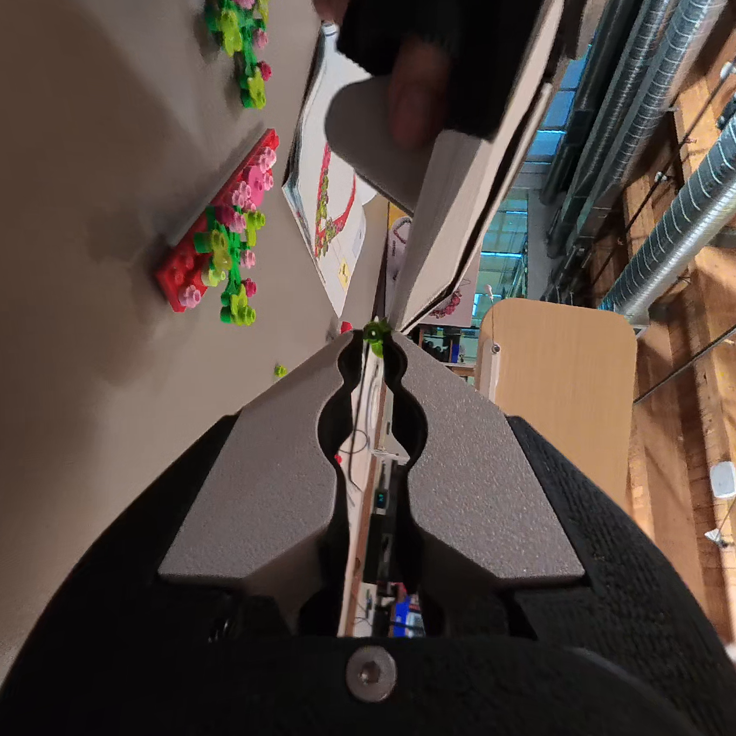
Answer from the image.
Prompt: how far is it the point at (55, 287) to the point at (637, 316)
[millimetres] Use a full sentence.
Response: The distance separating the point at (55, 287) and the point at (637, 316) is roughly 5034 mm.

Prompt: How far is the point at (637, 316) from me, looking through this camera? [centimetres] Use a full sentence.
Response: The depth of the point at (637, 316) is 429.1 cm.

